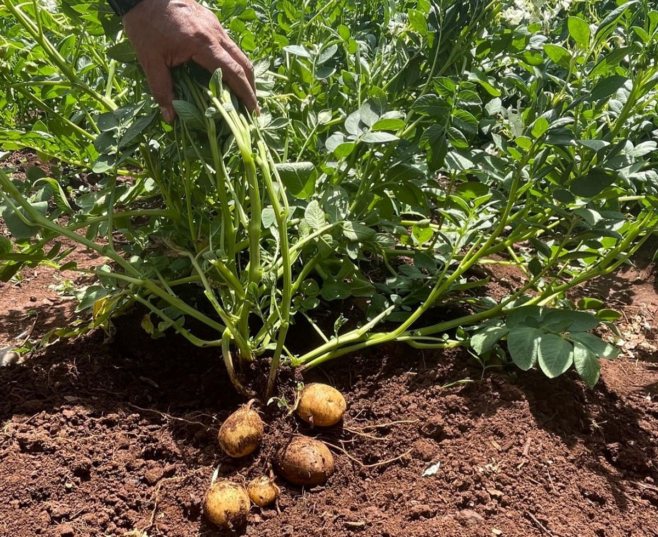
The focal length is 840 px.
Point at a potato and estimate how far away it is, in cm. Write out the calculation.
Location: (305, 461)
Opposite edges: (276, 457), (333, 465)
Span in the image = sqrt((333 - 276)^2 + (465 - 457)^2) = 58 px
True span ≈ 5.6 cm
Distance = focal length * true span / span in the image = 840 * 5.6 / 58 = 81.1 cm
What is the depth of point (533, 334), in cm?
84.1
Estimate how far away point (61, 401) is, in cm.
89.4
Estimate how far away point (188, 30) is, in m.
0.774
